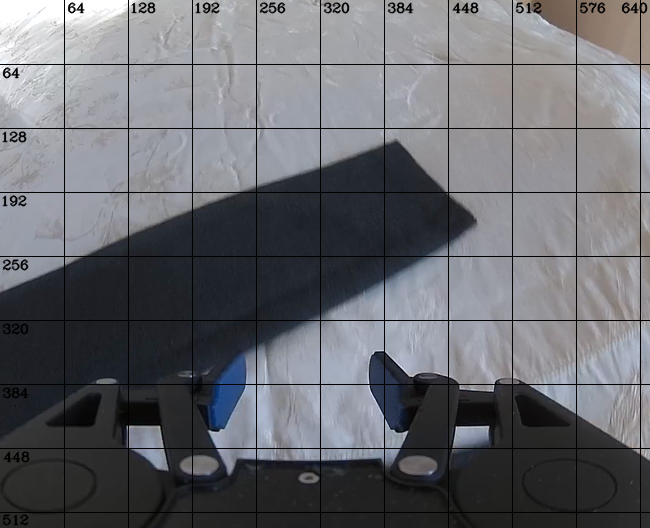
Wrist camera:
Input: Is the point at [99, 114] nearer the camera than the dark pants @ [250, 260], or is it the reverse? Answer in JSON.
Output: {"answer": "dark pants @ [250, 260]"}
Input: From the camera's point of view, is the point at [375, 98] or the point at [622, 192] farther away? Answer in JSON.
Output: {"answer": "point at [375, 98]"}
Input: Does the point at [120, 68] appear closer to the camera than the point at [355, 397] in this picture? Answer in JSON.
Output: {"answer": false}
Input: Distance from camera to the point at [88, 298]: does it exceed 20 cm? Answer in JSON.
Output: {"answer": true}
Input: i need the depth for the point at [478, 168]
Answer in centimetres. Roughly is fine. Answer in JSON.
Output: {"answer_cm": 40}
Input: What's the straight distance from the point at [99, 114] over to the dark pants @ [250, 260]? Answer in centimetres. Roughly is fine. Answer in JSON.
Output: {"answer_cm": 38}
